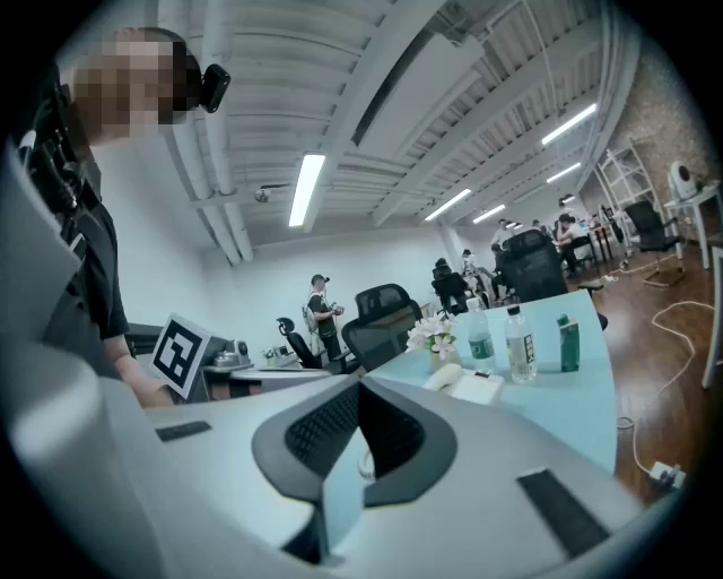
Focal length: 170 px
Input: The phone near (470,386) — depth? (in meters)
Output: 0.306 meters
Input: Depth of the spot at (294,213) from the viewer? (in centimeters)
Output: 197.9 centimeters
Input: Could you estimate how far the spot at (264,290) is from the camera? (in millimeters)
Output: 2655 millimeters
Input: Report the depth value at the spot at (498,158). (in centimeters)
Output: 257.6 centimeters
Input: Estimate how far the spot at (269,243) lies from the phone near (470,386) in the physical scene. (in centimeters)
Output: 326.9 centimeters
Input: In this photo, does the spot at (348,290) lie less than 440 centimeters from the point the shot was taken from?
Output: Yes
